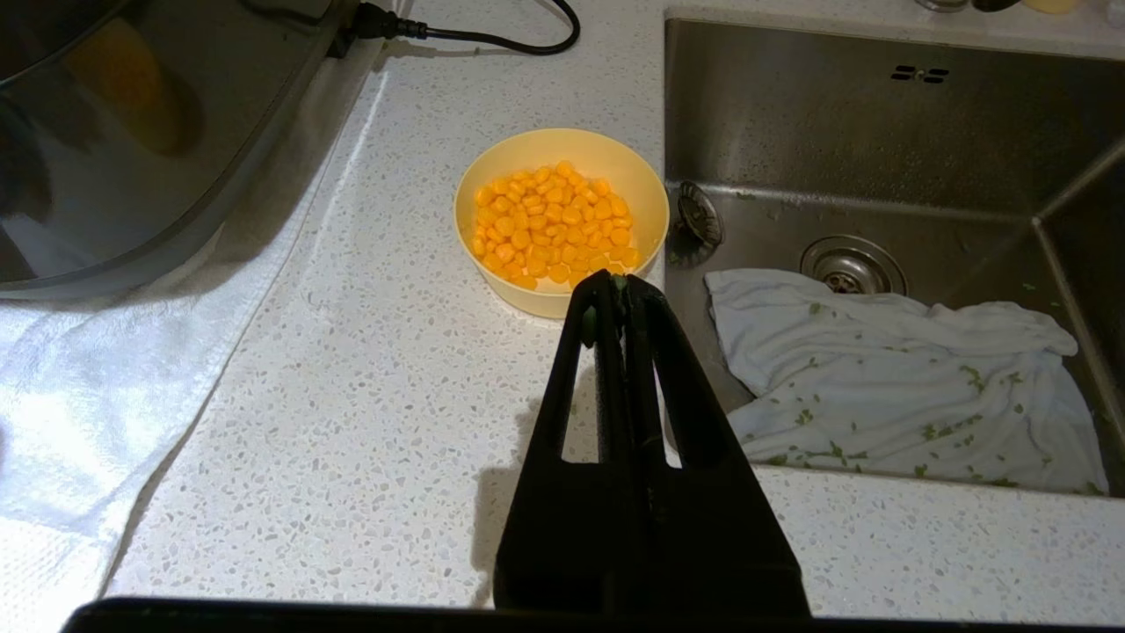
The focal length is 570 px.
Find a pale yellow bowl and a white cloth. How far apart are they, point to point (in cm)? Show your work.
Pale yellow bowl: at (537, 148), depth: about 33.4 cm
White cloth: at (903, 388), depth: about 53.8 cm
Difference across the image: about 37.7 cm
Depth difference = 53.8 - 33.4 = 20.4 cm
Straight-line distance = sqrt(difference across the image^2 + depth difference^2) = sqrt(37.7^2 + 20.4^2) = 42.9 cm
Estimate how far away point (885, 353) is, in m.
0.551
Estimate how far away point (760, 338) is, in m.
0.556
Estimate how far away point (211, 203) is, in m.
0.296
